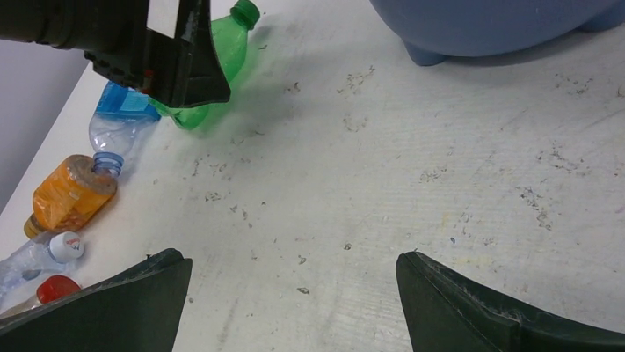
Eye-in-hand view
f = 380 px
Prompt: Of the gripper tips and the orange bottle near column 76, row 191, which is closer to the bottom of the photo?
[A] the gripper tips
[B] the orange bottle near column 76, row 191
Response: A

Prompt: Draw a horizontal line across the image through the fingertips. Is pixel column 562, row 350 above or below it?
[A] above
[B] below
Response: B

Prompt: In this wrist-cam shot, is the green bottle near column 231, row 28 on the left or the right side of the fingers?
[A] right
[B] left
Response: B

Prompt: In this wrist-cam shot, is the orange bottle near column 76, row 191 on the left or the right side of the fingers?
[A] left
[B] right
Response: A

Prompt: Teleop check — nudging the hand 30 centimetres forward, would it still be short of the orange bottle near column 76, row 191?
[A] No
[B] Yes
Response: A

